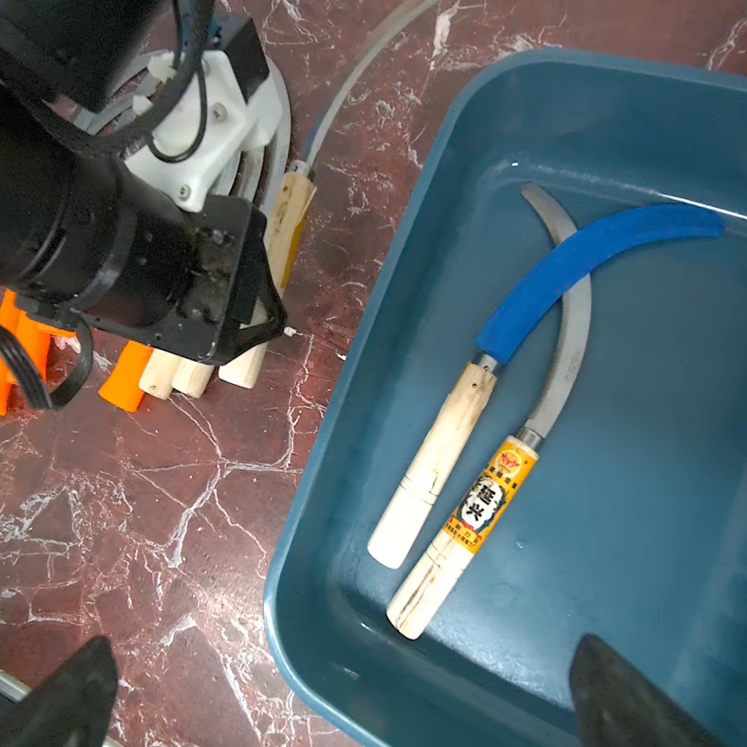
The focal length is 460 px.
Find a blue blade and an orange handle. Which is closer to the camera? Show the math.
Blue blade: at (650, 224), depth ≈ 28.2 cm
Orange handle: at (123, 393), depth ≈ 34.5 cm
Compare the depths: 28.2 < 34.5
Closer: blue blade
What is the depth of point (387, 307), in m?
0.265
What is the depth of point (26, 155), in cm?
13.0
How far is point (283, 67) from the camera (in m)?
0.374
